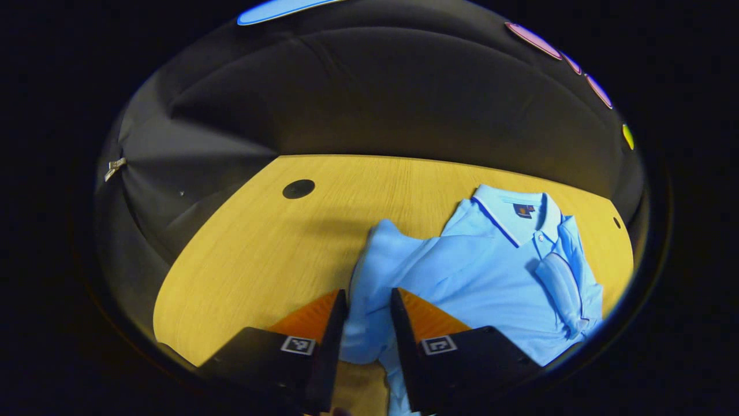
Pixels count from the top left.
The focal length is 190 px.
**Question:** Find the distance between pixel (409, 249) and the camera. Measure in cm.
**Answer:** 17.3 cm

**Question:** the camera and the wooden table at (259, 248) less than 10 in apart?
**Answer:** Yes

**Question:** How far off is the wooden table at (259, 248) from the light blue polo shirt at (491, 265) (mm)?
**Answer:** 255 mm

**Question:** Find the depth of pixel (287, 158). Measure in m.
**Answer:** 0.345 m

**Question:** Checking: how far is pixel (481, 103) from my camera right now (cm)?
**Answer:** 18.5 cm

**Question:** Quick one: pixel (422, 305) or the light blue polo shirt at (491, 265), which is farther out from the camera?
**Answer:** The light blue polo shirt at (491, 265)

